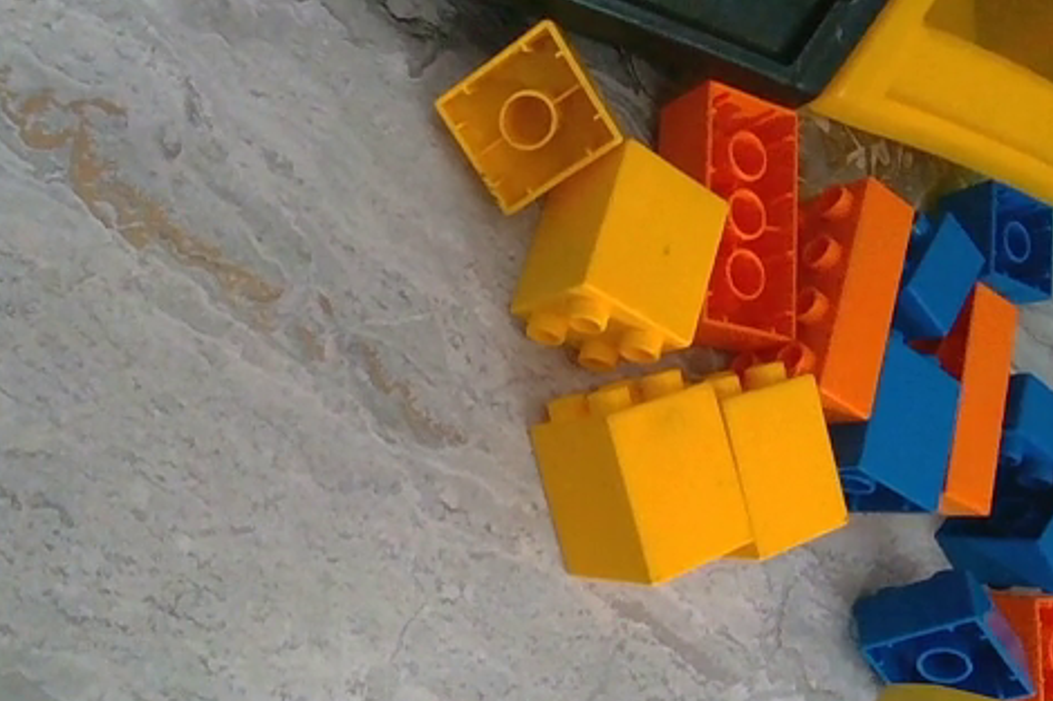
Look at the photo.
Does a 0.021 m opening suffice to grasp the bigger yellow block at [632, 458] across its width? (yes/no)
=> No.
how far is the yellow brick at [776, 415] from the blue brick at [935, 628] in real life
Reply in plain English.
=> Taking depth into account, the blue brick at [935, 628] and the yellow brick at [776, 415] are 0.082 m apart.
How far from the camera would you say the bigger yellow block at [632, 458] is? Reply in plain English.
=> The bigger yellow block at [632, 458] lies at roughly 0.189 m from the camera.
